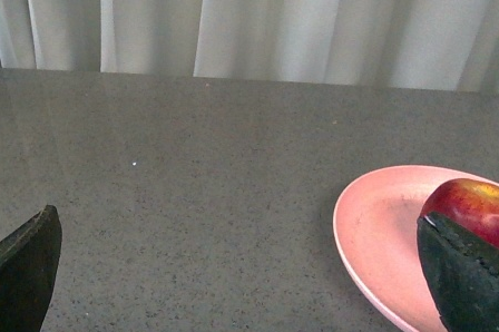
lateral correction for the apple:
Right
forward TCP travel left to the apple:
0.199m
